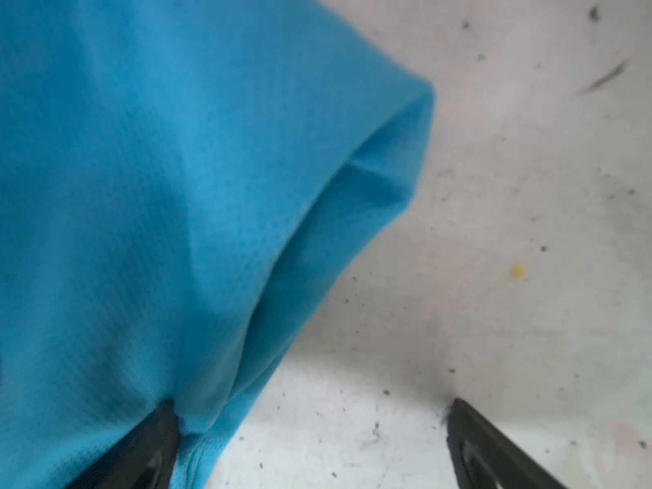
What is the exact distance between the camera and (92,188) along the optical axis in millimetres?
73

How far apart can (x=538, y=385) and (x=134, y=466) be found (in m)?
0.12

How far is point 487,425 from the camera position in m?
0.08

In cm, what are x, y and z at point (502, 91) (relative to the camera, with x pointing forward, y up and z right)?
(7.6, 3.7, 4.6)

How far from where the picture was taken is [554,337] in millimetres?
91

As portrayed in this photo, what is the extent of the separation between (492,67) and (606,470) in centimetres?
13.9

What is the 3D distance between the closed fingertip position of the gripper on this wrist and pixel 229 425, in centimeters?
3.0

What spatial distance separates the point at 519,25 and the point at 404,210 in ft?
0.16

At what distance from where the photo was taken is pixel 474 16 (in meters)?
0.07

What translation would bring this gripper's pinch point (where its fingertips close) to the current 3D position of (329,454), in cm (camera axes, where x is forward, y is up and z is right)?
(0.8, -1.9, 0.7)

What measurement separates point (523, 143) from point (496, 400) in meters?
0.08

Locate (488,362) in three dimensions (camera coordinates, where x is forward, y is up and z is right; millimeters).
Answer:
(93, -37, 54)

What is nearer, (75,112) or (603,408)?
(75,112)

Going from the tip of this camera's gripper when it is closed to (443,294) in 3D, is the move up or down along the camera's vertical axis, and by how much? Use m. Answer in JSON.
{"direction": "up", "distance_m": 0.040}

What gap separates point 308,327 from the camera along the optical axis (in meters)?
0.09

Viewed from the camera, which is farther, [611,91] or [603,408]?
[603,408]

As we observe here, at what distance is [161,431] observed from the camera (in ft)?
0.25

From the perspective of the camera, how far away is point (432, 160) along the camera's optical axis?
0.258 feet

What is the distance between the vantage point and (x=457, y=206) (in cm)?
8.1

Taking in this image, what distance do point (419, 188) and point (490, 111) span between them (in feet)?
0.08

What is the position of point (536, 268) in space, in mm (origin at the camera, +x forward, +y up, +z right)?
(86, -7, 64)

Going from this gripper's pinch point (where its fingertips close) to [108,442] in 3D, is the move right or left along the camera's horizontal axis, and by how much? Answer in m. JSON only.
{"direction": "left", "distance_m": 0.072}

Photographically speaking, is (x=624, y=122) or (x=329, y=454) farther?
(x=329, y=454)

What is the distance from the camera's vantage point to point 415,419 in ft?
0.32

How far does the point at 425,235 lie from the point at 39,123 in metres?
0.11
